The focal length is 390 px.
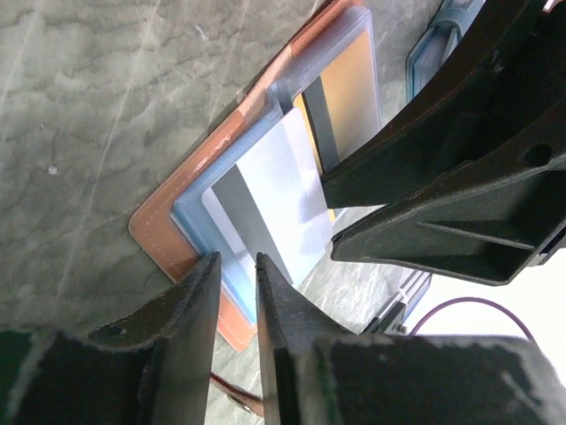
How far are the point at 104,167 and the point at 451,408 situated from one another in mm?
101

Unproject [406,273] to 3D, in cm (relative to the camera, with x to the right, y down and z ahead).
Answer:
(15.7, 7.9, 50.5)

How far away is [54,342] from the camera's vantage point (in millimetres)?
33

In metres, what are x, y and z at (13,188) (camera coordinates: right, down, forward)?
(-0.064, -0.006, 0.086)

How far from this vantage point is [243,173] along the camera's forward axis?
0.144m

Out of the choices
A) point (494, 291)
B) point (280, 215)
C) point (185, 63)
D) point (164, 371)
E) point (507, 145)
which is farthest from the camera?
point (494, 291)

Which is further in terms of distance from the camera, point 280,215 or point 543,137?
point 280,215

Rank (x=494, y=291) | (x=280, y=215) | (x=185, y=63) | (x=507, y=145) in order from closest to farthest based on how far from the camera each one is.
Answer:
1. (x=185, y=63)
2. (x=507, y=145)
3. (x=280, y=215)
4. (x=494, y=291)

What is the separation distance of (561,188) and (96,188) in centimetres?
16.2

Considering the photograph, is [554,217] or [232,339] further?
[232,339]

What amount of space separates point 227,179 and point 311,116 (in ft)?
0.168

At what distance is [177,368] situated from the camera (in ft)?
0.236

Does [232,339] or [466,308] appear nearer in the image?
[232,339]

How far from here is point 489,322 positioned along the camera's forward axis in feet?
2.096

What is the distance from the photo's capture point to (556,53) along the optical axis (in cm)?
15.4

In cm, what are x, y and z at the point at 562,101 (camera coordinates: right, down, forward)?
(9.4, -3.7, 13.6)

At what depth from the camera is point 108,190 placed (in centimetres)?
10.8

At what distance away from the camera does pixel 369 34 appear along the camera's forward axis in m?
0.180

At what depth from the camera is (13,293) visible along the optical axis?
92 millimetres

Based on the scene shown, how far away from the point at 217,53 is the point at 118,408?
11.4 cm

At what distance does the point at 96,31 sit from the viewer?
0.306ft

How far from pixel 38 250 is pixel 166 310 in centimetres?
4.0

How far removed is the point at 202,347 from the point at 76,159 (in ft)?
0.203
